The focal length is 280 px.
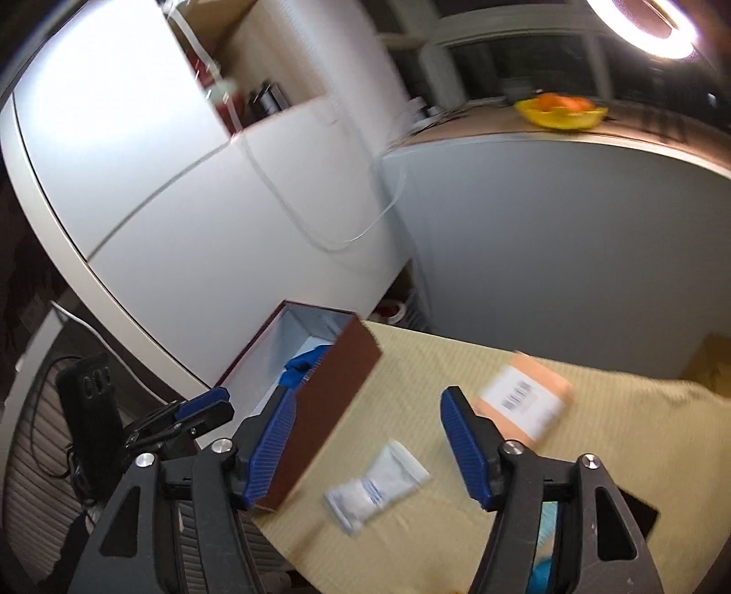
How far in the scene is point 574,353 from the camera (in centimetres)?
70.8

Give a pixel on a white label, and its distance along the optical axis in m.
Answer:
(526, 398), 0.264 m

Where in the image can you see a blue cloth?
[304,363]

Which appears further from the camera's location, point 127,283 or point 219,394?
point 127,283

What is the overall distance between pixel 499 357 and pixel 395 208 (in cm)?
52.4

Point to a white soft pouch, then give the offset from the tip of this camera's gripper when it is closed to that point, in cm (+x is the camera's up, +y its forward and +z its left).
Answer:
[377,487], offset (-17.1, 17.1, -1.1)

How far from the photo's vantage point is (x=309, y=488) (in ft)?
1.111

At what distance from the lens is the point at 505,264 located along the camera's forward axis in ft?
2.173

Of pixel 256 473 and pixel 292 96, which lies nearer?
pixel 256 473

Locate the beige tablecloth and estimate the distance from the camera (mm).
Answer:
(594,434), 226 mm

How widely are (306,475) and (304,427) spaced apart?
0.264 feet

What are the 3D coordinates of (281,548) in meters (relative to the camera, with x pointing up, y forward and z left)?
(-0.317, 0.278, 0.118)

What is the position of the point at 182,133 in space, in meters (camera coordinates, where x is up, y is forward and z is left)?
(0.293, 0.304, 0.294)

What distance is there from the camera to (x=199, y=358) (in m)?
0.409

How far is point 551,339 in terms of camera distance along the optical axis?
2.407 feet

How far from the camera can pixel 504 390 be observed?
0.282m

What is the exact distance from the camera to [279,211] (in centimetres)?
48.1

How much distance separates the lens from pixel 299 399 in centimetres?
33.8

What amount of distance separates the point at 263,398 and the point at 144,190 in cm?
42.4

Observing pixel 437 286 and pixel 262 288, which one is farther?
pixel 437 286

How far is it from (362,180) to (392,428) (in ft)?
1.820
